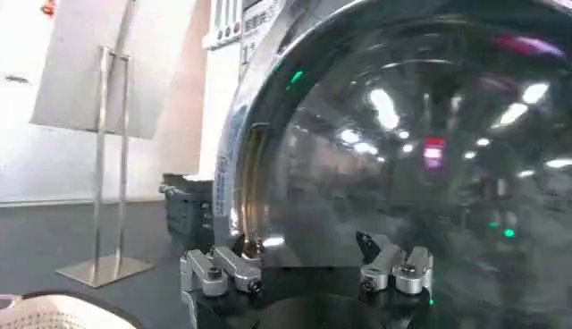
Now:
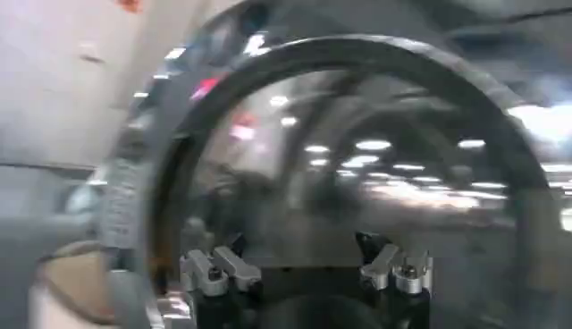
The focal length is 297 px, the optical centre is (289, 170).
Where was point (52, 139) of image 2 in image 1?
out of view
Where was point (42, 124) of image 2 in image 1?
out of view
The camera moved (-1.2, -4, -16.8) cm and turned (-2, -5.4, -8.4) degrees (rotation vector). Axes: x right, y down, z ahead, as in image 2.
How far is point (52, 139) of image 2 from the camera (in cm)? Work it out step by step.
Match in image 1: out of view, so can't triangulate
Depth ≈ 281.5 cm
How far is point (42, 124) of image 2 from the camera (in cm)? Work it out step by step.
Match in image 1: out of view, so can't triangulate
Depth ≈ 274.3 cm
